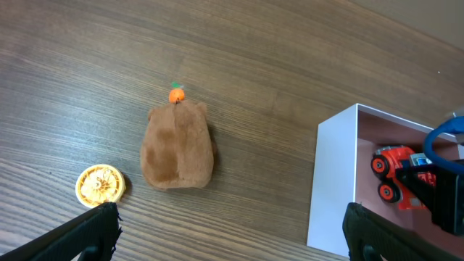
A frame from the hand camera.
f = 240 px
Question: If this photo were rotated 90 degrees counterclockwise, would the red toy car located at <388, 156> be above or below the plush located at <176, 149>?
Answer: above

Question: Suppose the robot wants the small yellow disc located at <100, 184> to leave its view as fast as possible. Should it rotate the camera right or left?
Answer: right

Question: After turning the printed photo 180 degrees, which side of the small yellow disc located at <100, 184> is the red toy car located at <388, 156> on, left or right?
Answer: left

